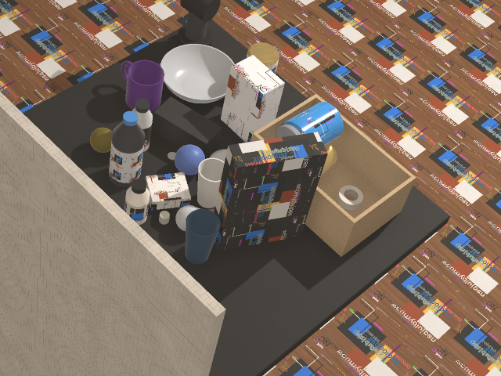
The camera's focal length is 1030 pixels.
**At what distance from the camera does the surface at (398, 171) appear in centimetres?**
I'd estimate 222 cm.

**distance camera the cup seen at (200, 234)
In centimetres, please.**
Looks like 212 cm.

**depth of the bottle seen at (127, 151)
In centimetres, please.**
I'd say 213 cm.

